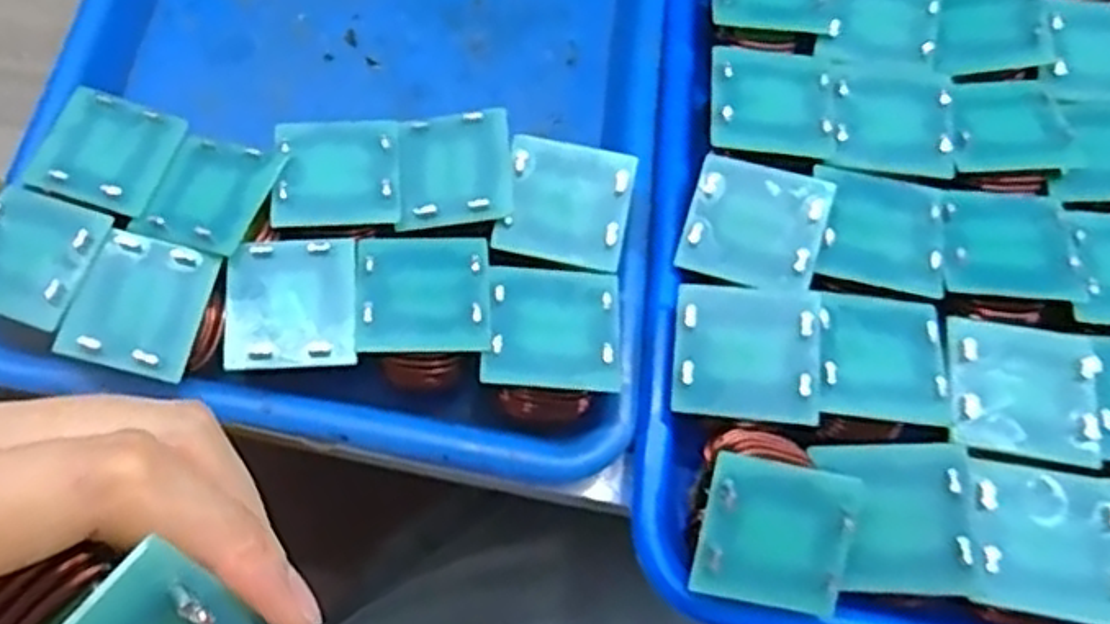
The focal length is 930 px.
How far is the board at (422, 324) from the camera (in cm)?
34.1
